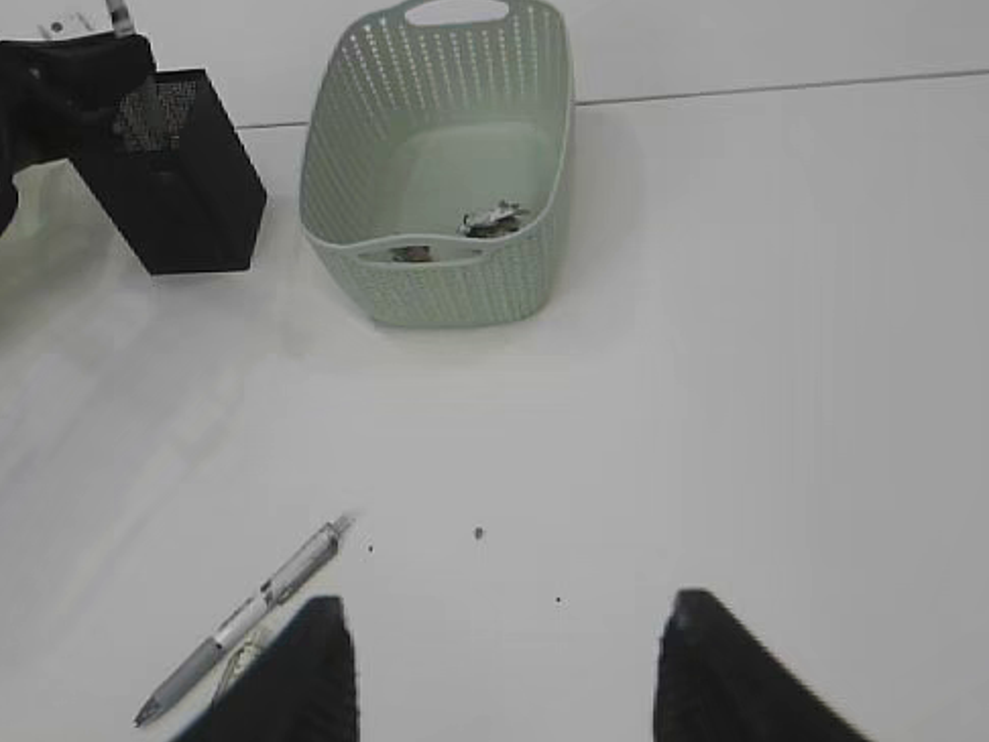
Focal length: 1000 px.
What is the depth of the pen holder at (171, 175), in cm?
64.2
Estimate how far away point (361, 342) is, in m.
0.628
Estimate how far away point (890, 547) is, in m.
0.503
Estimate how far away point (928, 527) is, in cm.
50.6
